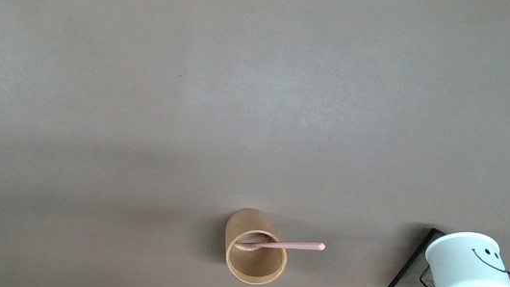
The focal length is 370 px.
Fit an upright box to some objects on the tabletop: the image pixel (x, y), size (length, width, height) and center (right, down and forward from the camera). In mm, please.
brown cup: [257, 266], [82, 81, 120], [-3, 149, 561] mm

